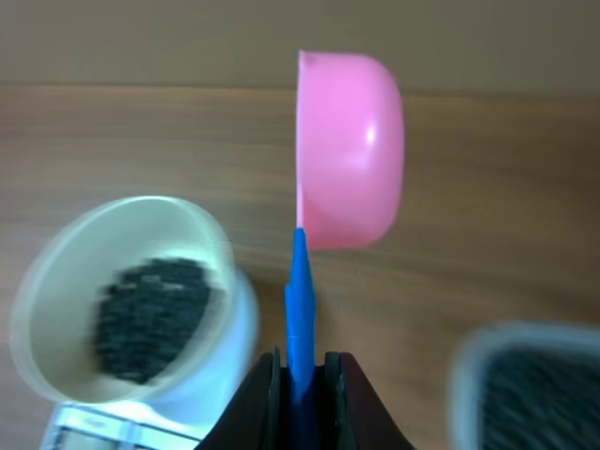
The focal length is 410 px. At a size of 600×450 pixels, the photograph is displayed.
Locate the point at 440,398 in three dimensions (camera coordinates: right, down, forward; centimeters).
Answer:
(11.3, 13.9, 32.2)

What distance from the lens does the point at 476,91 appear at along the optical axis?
18.36 inches

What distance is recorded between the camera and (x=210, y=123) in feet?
1.720

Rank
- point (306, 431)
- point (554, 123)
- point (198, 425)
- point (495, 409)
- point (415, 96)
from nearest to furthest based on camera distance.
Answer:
point (306, 431) → point (495, 409) → point (198, 425) → point (554, 123) → point (415, 96)

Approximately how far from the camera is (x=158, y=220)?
1.185 feet

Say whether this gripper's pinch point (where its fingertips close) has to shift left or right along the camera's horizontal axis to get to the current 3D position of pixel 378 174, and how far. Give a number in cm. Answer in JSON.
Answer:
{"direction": "right", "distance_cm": 2.3}

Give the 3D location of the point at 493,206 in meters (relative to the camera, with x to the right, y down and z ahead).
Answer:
(0.190, -0.018, 0.393)

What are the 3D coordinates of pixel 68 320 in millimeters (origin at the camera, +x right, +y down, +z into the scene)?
(-196, 81, 344)

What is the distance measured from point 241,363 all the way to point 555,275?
28.5 centimetres

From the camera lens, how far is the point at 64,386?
29.4 centimetres

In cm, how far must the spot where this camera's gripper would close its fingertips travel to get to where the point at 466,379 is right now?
20.7

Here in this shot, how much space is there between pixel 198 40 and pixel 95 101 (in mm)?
200

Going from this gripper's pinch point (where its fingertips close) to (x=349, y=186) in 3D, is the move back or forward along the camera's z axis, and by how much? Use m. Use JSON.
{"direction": "forward", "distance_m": 0.034}

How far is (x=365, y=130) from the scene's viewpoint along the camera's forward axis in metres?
0.126

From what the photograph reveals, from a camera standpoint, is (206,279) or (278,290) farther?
(278,290)

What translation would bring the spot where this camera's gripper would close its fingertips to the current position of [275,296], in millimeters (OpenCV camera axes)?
(-25, 34, 297)

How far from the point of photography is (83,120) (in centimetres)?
57.7

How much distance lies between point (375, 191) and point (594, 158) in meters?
0.385

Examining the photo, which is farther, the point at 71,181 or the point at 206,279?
the point at 71,181

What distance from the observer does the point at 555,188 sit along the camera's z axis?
0.390 metres

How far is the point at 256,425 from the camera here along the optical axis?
62 mm

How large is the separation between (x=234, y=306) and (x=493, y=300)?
0.742 feet

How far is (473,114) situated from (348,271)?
23.5cm

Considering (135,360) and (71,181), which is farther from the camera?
(71,181)

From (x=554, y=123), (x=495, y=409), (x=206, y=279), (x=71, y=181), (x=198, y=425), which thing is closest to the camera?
(x=495, y=409)

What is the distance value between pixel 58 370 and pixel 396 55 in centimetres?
44.4

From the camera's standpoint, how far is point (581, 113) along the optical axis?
1.394 ft
